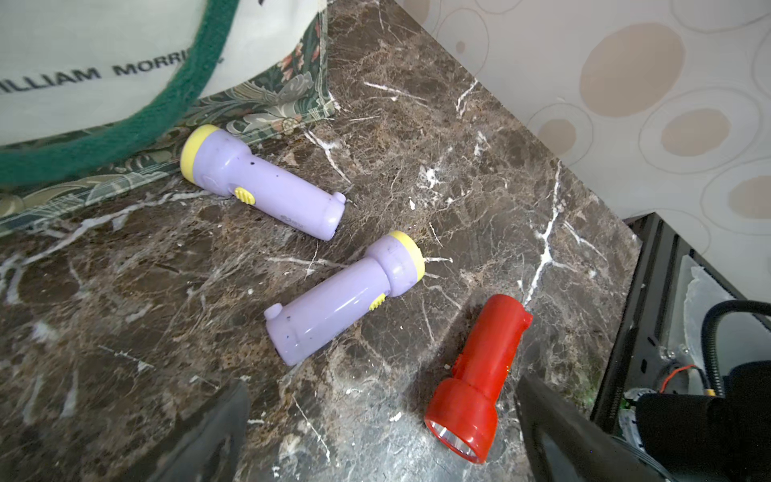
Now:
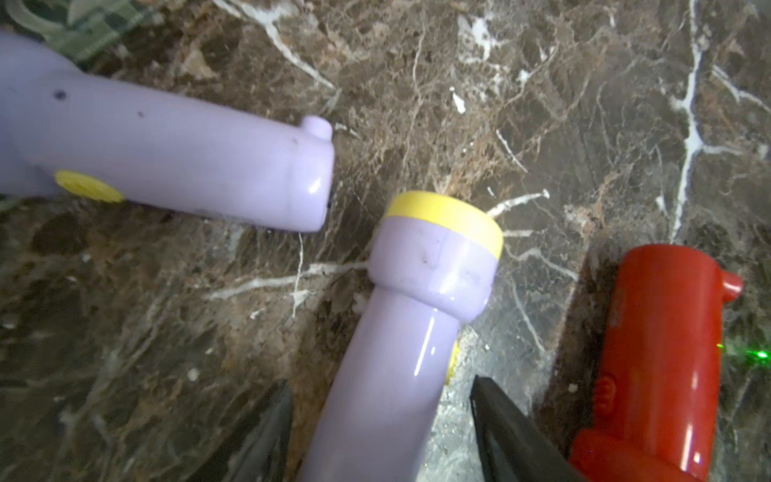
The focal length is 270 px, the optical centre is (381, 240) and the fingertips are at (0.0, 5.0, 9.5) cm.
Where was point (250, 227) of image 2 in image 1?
[295, 233]
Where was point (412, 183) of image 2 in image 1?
[379, 235]
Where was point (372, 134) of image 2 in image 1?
[364, 208]
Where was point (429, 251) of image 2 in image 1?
[391, 247]
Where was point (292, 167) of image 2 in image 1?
[326, 209]
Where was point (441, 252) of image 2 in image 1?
[396, 250]
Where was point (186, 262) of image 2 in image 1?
[262, 240]
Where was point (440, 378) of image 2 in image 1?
[369, 303]
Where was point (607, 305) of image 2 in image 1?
[474, 326]
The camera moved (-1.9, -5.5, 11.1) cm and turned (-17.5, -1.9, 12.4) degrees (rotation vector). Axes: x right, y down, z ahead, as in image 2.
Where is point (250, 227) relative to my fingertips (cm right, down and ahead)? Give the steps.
In image 1: (295, 233)
Lens distortion: small
Without the rotation = (295, 233) rotated by (17.5, 1.9, -12.4) degrees = (292, 167)
Parallax in y = 167 - 227 = -60 px
Pixels from centre = 167 - 240 = -73 px
Depth = (focal length × move down - pixels from centre × move ahead) / parallax = (270 × (-5.5) - (-73) × 11.1) / (-60) = (-1485 - (-810.3)) / (-60) = -674.7 / (-60) = 11.2 cm
Right of the camera = (x - centre x) × depth / focal length = (250 - 381) × 11.2 / 270 = -5.4 cm
Down from the camera = (y - centre y) × depth / focal length = (227 - 240) × 11.2 / 270 = -0.5 cm
Offset = (right, down, depth) - fingertips = (-5.4, -0.5, 11.2) - (0.0, 5.0, 9.5) = (-5.4, -5.5, 1.7) cm
Would the fingertips close on that exact spot? no
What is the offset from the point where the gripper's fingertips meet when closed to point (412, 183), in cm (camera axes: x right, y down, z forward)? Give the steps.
In image 1: (379, 235)
Lens distortion: small
Without the rotation = (379, 235) rotated by (17.5, 1.9, -12.4) degrees = (378, 150)
Parallax in x = 378 - 412 = -34 px
Pixels from centre = 378 - 381 = -3 px
Depth = (focal length × move right - pixels from centre × move ahead) / parallax = (270 × (-1.9) - (-3) × 11.1) / (-34) = (-513 - (-33.3)) / (-34) = -479.7 / (-34) = 14.1 cm
Right of the camera ≈ 1.6 cm
Down from the camera ≈ -2.8 cm
Offset = (right, down, depth) - fingertips = (1.6, -2.8, 14.1) - (0.0, 5.0, 9.5) = (1.6, -7.8, 4.6) cm
Would the fingertips close on that exact spot? no
